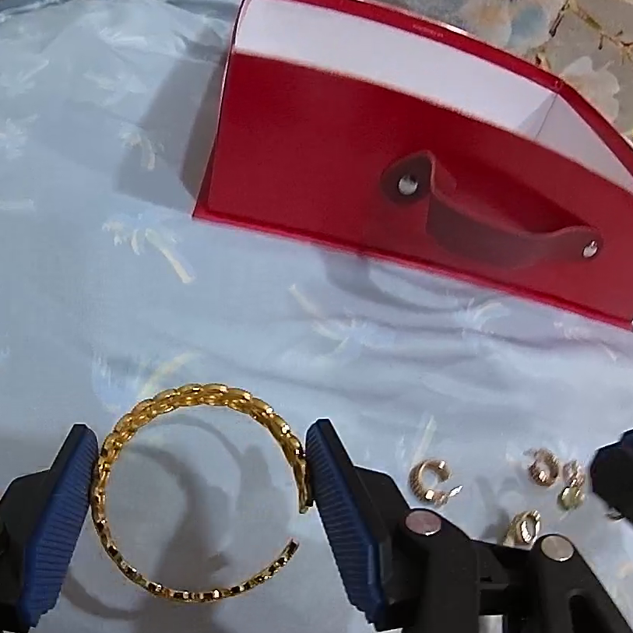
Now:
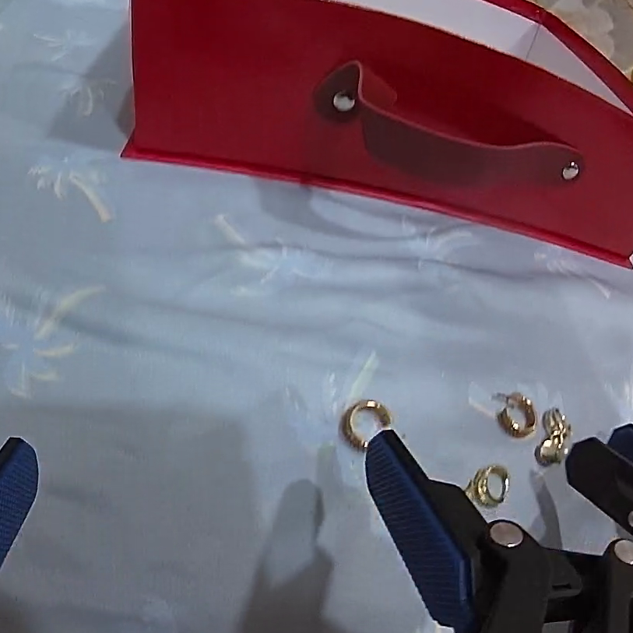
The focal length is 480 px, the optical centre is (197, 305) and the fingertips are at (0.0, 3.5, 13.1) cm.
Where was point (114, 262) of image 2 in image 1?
[201, 327]
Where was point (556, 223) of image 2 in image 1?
[572, 293]
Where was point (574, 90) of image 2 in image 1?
[606, 184]
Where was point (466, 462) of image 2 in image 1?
[506, 510]
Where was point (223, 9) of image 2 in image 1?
[308, 90]
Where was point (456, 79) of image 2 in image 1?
[508, 171]
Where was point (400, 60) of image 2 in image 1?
[463, 150]
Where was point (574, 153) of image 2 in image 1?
[596, 235]
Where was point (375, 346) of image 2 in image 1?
[433, 411]
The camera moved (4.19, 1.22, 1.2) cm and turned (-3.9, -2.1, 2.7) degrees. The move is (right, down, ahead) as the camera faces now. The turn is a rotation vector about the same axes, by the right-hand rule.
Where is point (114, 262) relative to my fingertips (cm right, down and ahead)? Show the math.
Same point in image 1: (201, 327)
Lens distortion: small
With the camera's turn undone = (201, 327) rotated by (3.9, 2.1, -2.7) degrees = (219, 294)
Disparity in x = 219 - 114 = 105 px
Pixels from centre = 219 - 197 = 22 px
Depth = (focal length * move right - pixels from centre * move ahead) / disparity = (480 * 4.19 - 22 * 1.2) / 105 = (2011.2 - 26.4) / 105 = 1984.8 / 105 = 18.9 cm
Right of the camera = (x - centre x) * depth / focal length = (114 - 197) * 18.9 / 480 = -3.3 cm
Down from the camera = (y - centre y) * depth / focal length = (262 - 305) * 18.9 / 480 = -1.7 cm
From the fingertips = (right, down, depth) - fingertips = (-3.3, -1.7, 18.9) - (0.0, 3.5, 13.1) = (-3.3, -5.2, 5.8) cm
If I closed now, would that point be between the fingertips? no
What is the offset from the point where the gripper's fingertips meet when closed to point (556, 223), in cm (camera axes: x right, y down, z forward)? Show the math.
Same point in image 1: (572, 293)
Lens distortion: too large to triangulate
Estimated depth ~ 21.5 cm
Right of the camera ~ 20.5 cm
Down from the camera ~ -4.7 cm
From the fingertips = (right, down, depth) - fingertips = (20.5, -4.7, 21.5) - (0.0, 3.5, 13.1) = (20.5, -8.2, 8.4) cm
If I closed now, would that point be between the fingertips? no
